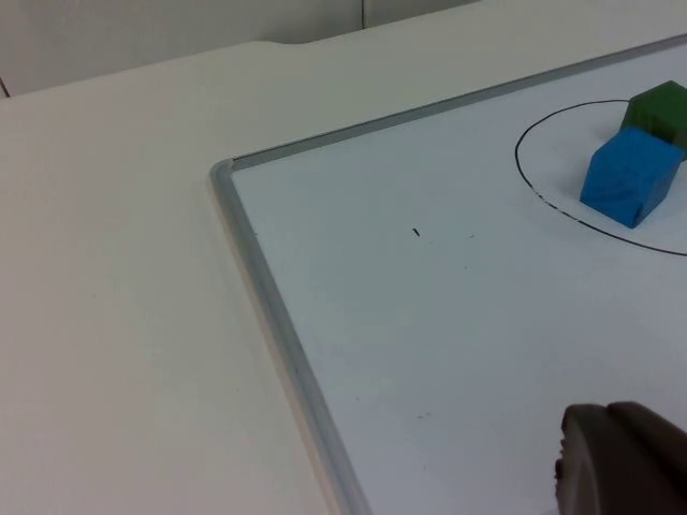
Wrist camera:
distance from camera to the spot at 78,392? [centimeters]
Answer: Roughly 44.0 cm.
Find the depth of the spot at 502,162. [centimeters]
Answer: It's 58.1 cm away.
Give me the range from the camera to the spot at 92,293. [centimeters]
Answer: Looks like 49.8 cm.
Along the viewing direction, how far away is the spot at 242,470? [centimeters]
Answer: 40.0 cm from the camera.
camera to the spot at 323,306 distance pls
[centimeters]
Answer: 48.1 cm or so.
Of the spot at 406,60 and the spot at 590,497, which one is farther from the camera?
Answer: I'd go with the spot at 406,60.
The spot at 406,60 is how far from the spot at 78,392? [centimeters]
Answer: Estimated: 46.7 cm.
